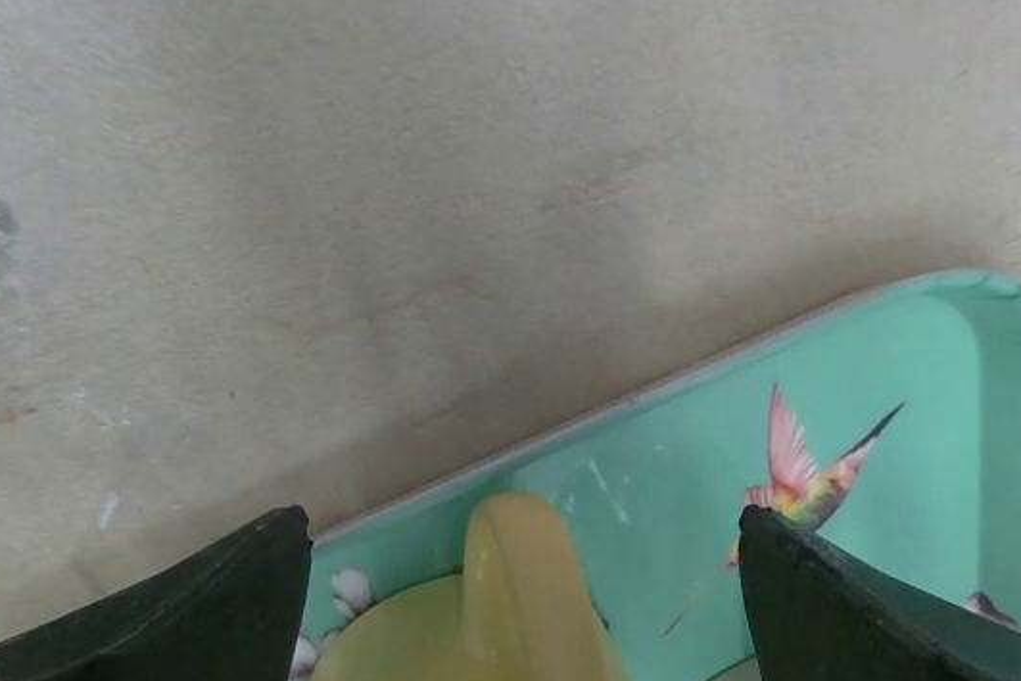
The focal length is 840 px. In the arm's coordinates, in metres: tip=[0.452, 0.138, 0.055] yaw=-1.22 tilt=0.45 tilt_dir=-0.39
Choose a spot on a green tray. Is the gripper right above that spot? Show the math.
Green tray: pixel (941, 344)
Spot straight below the gripper: (508, 549)
Offset right in the picture ≈ 0.117 m
Offset up in the picture ≈ 0.016 m
Picture right, in the arm's axes = (cos(yaw), sin(yaw)) = (cos(-1.22), sin(-1.22)) = (0.344, -0.939)
Picture up, in the arm's axes = (-sin(yaw), cos(yaw)) = (0.939, 0.344)
Move = offset right · picture right + offset up · picture up = 0.117 · (0.344, -0.939) + 0.016 · (0.939, 0.344) = (0.055, -0.104) m
New position = tip + move = (0.452, 0.138) + (0.055, -0.104) = (0.507, 0.034) m
Distance to move = √(0.055² + (-0.104)²) = 0.118 m
Lined up (within 0.02 m)? 0.118 ≥ 0.02, so no
